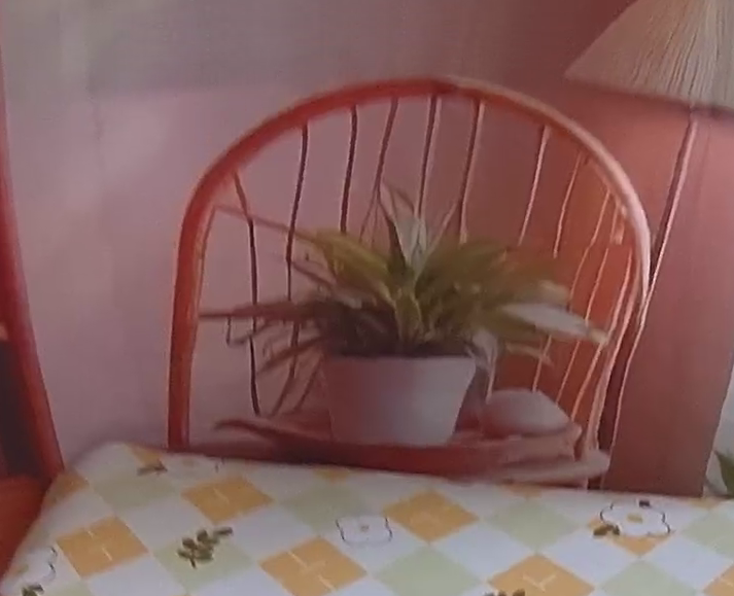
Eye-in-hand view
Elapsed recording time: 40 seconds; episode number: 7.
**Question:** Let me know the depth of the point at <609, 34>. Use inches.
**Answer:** Approximately 22.7in.

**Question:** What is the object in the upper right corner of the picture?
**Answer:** A pale lampshade

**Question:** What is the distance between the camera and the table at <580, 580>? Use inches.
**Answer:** Approximately 20.4in.

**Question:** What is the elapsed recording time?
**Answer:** The elapsed recording time is 40 seconds.

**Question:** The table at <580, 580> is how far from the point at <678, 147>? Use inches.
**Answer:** Approximately 14.7in.

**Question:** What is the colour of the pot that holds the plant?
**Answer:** White

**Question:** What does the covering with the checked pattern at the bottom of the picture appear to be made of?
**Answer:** Fabric

